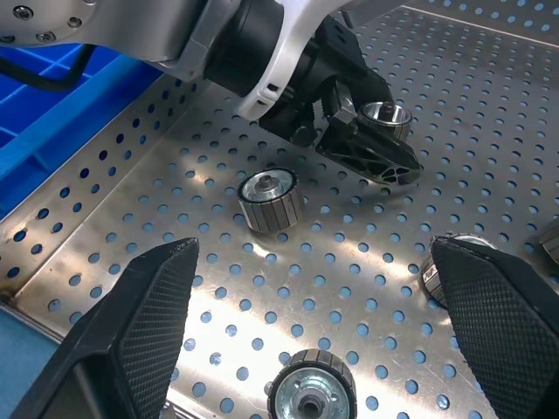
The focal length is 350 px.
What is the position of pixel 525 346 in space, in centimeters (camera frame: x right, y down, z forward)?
(4.7, 2.6, 6.5)

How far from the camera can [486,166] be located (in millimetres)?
264

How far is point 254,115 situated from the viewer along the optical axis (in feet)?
0.596

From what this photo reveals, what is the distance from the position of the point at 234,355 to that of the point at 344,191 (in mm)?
133

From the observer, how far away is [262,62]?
165mm

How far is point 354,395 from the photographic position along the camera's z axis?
14.9 cm

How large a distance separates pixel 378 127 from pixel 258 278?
11.8 cm

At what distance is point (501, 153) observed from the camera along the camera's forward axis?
272 millimetres

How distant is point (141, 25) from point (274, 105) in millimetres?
73

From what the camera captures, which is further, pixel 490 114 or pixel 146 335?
pixel 490 114

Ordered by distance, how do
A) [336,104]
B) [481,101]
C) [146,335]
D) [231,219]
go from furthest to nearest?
[481,101] → [231,219] → [336,104] → [146,335]

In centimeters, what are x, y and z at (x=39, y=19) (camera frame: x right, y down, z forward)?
(-8.5, -7.0, 12.5)

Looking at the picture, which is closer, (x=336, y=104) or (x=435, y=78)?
(x=336, y=104)

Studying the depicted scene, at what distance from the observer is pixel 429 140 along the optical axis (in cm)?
27.9

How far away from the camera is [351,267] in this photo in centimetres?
21.9

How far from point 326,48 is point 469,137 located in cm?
17.3

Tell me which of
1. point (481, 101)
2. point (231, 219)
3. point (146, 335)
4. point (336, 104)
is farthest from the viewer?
point (481, 101)

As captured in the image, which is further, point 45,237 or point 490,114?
point 490,114

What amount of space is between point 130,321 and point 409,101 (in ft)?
1.000

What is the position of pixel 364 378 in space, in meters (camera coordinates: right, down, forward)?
(0.048, 0.089, 0.183)

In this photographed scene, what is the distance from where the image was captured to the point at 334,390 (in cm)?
15.1

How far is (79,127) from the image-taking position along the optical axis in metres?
0.208

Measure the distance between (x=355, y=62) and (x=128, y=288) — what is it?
0.536 ft
